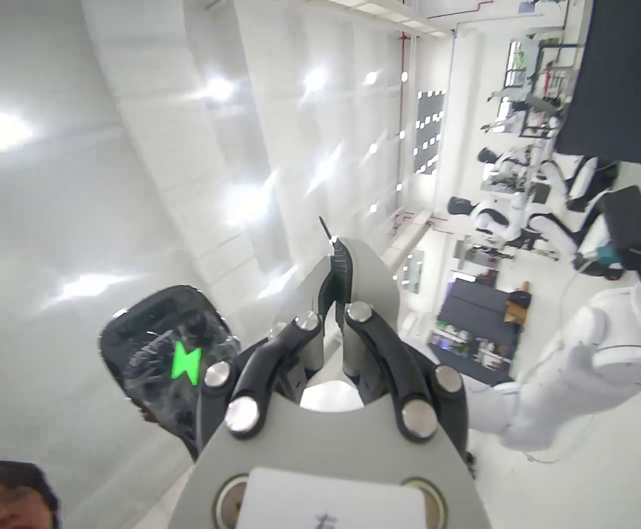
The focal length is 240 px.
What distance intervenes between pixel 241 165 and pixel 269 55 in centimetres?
230.4

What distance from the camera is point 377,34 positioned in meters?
7.365

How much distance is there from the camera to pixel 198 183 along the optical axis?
4.213 metres

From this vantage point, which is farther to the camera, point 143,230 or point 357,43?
point 357,43

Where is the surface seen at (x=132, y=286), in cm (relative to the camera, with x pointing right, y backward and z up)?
(-320.5, -381.3, -62.3)

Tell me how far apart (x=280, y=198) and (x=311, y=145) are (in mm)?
1664

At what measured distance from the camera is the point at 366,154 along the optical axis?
8.205 m

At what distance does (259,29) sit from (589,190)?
19.179 feet

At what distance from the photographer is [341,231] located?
8.015m

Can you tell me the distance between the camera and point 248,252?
17.525 feet

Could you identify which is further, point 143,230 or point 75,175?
point 143,230

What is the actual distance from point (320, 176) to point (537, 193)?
475.4cm

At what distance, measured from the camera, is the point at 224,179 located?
14.988ft

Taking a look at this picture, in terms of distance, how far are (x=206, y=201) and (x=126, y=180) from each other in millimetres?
1248

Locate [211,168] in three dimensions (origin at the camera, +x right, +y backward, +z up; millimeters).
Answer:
(-2073, -4332, 1491)

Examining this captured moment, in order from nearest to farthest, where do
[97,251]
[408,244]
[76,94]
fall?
[76,94]
[97,251]
[408,244]

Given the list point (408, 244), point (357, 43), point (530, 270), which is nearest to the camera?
point (530, 270)

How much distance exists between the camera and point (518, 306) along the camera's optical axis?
395.6cm

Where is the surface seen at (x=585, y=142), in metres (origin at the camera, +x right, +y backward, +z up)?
(1.206, -1.015, 0.494)

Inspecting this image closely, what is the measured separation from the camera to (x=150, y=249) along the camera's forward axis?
3.932 meters

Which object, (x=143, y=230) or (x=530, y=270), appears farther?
(x=530, y=270)

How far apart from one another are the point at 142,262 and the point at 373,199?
7.529 meters

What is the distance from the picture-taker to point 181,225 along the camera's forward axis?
4129 millimetres
